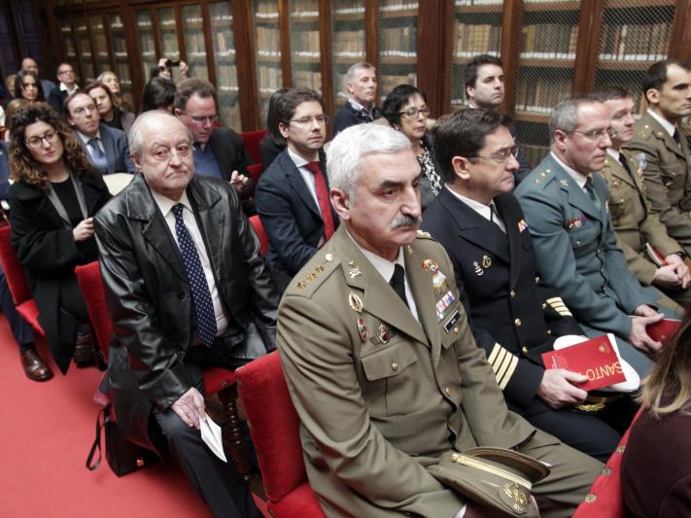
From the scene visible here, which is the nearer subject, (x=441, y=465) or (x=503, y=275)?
(x=441, y=465)

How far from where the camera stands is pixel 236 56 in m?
6.61

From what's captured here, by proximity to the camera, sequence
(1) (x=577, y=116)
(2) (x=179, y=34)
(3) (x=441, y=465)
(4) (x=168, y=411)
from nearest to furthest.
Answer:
(3) (x=441, y=465), (4) (x=168, y=411), (1) (x=577, y=116), (2) (x=179, y=34)

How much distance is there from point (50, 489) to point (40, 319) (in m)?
0.85

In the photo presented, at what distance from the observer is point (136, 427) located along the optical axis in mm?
2002

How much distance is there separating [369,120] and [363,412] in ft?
11.2

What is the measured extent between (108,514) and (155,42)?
707 centimetres

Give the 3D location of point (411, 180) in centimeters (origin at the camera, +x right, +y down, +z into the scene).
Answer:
(18, -22, 151)

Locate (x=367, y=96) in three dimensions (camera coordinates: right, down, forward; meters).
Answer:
(0.18, -1.35, 4.49)

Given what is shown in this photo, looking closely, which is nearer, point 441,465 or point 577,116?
point 441,465

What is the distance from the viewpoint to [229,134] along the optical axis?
3.66 meters

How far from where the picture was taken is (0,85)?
982 centimetres

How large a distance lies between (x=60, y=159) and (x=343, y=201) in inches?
78.5

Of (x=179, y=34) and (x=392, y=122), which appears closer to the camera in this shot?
(x=392, y=122)

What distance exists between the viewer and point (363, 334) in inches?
55.2

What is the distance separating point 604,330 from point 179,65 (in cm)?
610

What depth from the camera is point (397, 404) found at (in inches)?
57.5

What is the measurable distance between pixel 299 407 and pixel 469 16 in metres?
4.18

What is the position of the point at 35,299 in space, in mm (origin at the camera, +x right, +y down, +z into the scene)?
(-1580, 208, 2718)

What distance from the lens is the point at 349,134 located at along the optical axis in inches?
59.6

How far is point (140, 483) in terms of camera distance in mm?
2297

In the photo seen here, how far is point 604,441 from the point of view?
5.79ft

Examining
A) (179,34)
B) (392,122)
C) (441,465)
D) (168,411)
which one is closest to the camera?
(441,465)
